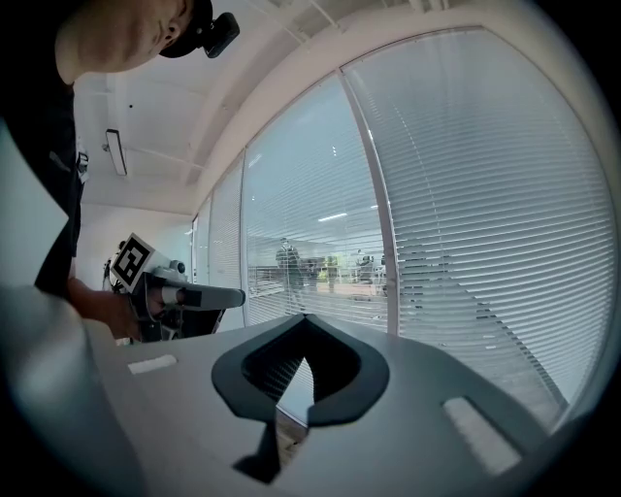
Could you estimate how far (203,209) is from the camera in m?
2.30

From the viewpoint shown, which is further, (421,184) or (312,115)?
(312,115)

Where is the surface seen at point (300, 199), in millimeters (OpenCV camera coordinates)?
(-51, -245, 776)

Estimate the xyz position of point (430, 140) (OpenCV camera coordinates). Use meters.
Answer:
(0.448, -0.388, 0.385)

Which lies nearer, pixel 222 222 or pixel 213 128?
pixel 222 222

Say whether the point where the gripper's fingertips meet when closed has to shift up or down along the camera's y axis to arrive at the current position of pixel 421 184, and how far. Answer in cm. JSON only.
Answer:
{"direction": "up", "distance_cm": 26.1}

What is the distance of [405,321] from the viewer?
0.42 meters

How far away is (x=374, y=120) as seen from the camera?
1.703 ft

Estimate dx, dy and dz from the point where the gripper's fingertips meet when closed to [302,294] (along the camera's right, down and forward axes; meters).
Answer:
(-0.032, 0.206, 0.631)

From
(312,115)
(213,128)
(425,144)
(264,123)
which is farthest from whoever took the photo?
(213,128)

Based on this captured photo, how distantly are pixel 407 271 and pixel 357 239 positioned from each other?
0.720 feet

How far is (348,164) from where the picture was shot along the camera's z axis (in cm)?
60.0

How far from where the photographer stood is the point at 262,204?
101.1cm

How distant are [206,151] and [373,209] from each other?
3.39 metres

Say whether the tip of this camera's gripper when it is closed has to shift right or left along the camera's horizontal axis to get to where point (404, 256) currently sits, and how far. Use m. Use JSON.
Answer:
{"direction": "right", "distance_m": 0.328}

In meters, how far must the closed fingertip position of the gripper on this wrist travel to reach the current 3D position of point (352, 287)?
0.51

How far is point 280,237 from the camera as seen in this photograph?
86.1 cm

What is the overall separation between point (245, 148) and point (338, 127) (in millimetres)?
1153

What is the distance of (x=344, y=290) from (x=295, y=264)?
0.999 feet

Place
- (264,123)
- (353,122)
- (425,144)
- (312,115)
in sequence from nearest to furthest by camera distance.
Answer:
(425,144)
(353,122)
(312,115)
(264,123)

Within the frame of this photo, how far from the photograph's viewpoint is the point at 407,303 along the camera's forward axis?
42.9 centimetres

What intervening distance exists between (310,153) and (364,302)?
0.79 metres

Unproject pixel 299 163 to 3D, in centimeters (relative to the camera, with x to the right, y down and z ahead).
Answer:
(-6.1, -47.4, 79.5)

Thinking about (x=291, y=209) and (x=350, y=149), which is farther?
(x=291, y=209)

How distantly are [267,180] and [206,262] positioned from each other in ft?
5.54

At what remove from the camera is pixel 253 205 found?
1.09m

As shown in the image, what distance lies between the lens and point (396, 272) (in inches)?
17.97
